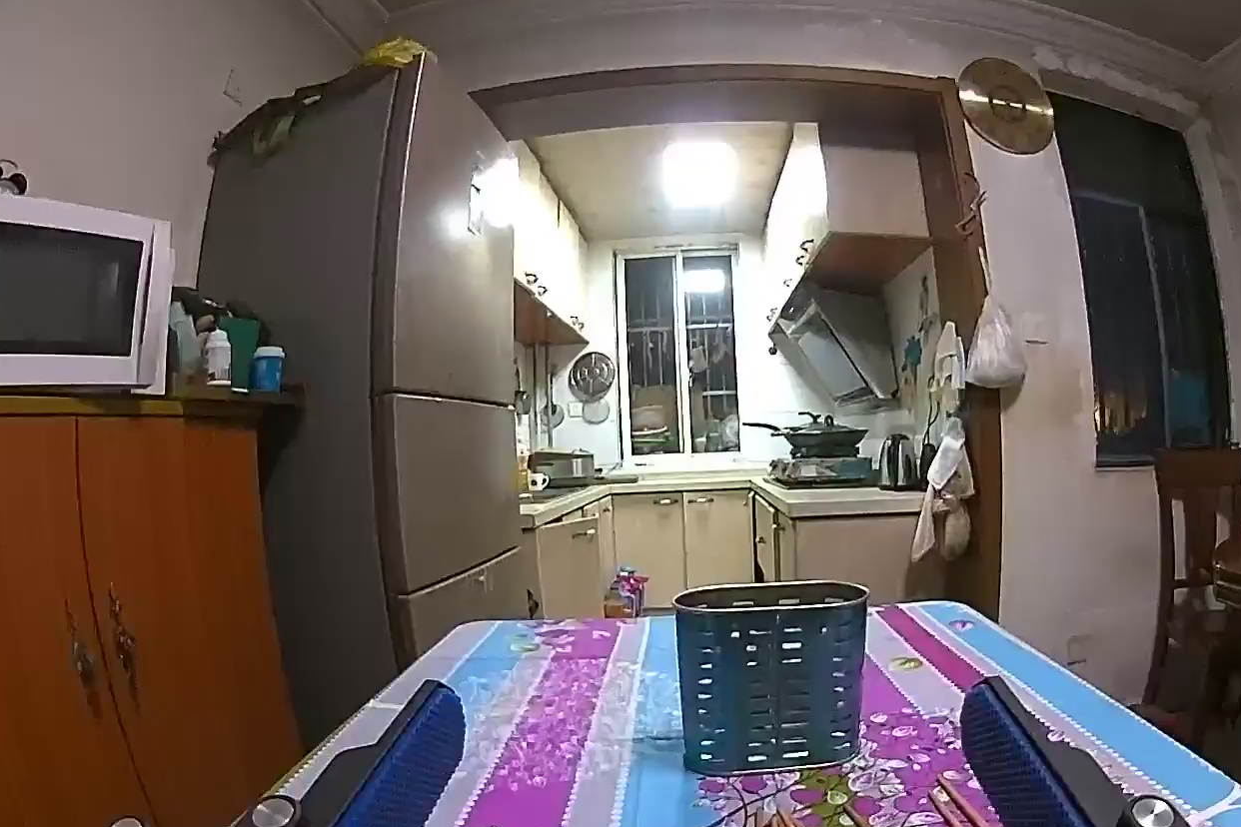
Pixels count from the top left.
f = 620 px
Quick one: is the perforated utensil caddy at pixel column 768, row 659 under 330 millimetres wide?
Yep
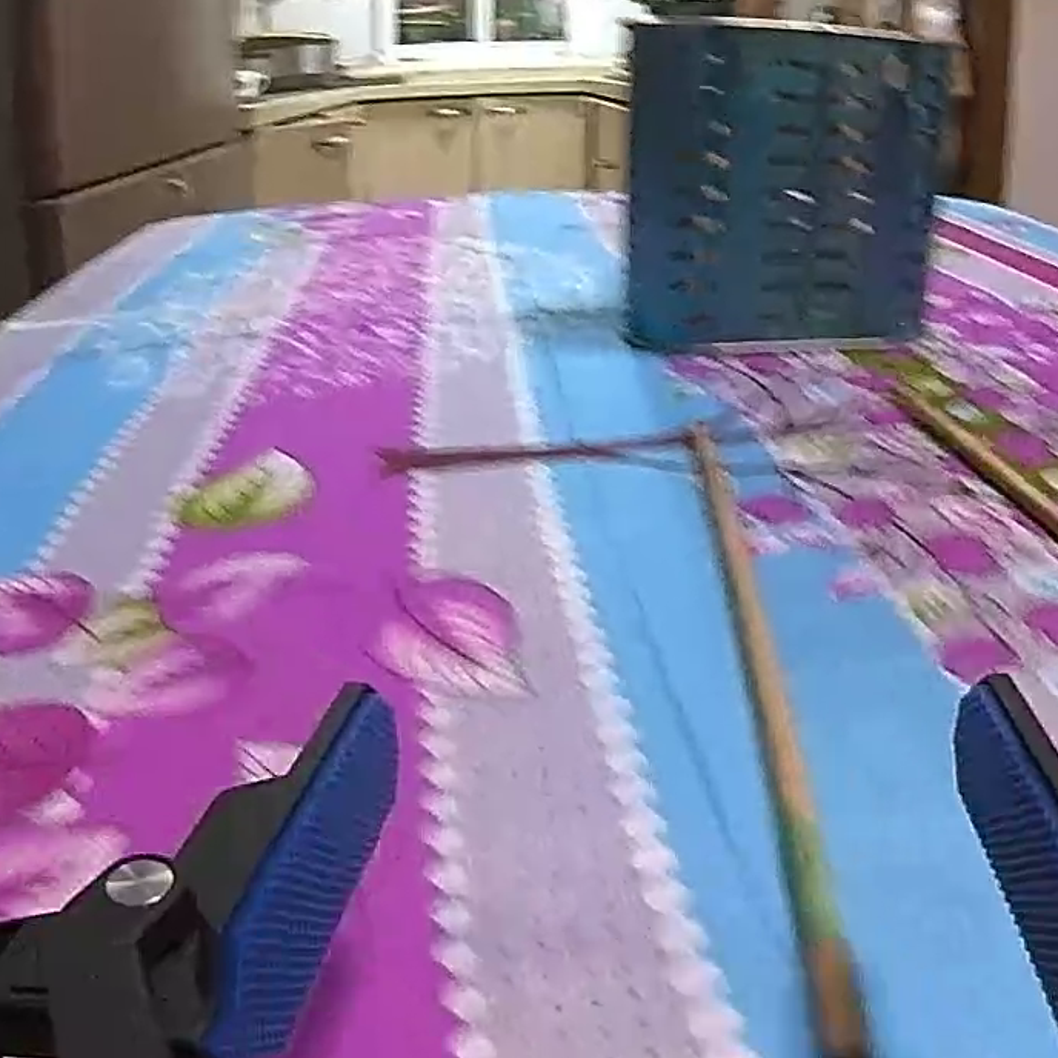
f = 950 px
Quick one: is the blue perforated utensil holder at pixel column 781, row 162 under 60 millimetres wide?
Nope
